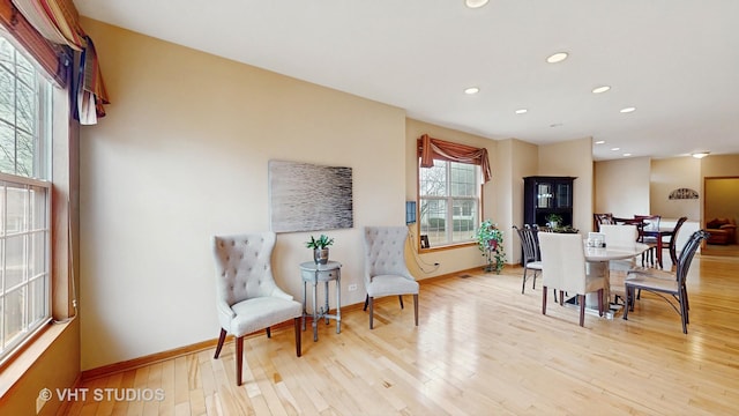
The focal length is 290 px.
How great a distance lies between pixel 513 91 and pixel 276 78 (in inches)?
105

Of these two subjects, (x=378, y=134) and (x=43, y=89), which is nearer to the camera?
(x=43, y=89)

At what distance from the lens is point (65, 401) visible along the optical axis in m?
1.84

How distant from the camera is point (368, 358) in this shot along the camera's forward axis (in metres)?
2.41

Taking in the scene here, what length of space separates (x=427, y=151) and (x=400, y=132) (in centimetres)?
76

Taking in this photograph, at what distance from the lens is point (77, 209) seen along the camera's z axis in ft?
6.83

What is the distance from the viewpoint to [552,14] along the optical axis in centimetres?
203

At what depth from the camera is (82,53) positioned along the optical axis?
1916 mm

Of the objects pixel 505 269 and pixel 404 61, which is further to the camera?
pixel 505 269

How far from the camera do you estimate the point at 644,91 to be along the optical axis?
338 cm

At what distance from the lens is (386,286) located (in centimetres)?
304

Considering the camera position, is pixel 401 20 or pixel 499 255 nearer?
pixel 401 20

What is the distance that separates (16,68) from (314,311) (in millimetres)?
2621

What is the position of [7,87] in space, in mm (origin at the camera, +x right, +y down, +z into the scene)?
(-1892, -631, 1533)

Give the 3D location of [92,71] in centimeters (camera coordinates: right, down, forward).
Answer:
(-184, -91, 196)

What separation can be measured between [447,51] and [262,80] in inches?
68.9

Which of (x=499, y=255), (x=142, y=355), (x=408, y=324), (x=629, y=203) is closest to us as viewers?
(x=142, y=355)

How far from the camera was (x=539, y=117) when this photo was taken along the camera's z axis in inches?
173

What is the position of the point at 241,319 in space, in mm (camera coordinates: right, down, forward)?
(-921, 804, 2117)

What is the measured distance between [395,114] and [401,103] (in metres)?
0.18

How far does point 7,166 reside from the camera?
152cm

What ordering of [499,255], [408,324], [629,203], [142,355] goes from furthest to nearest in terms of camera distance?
[629,203] → [499,255] → [408,324] → [142,355]

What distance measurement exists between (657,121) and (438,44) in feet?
14.9
